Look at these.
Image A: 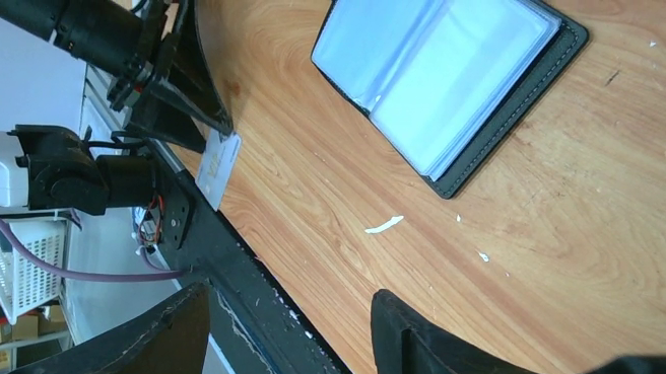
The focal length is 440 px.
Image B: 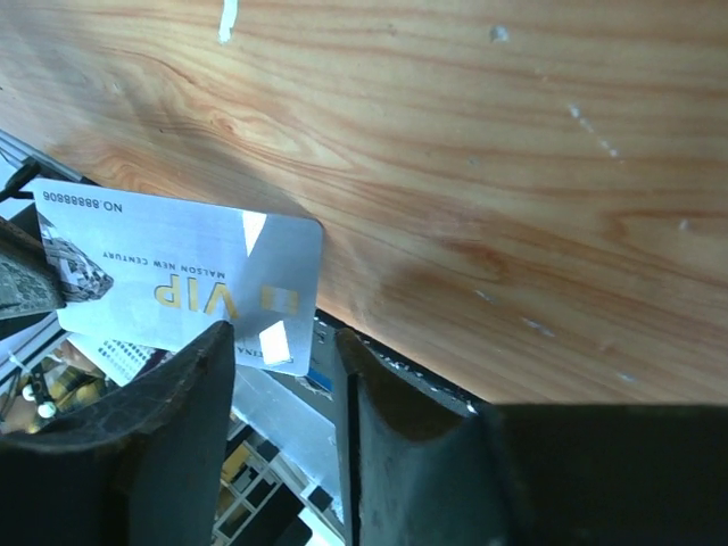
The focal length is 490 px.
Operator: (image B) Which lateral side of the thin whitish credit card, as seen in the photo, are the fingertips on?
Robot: Right.
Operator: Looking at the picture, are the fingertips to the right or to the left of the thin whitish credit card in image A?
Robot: Right.
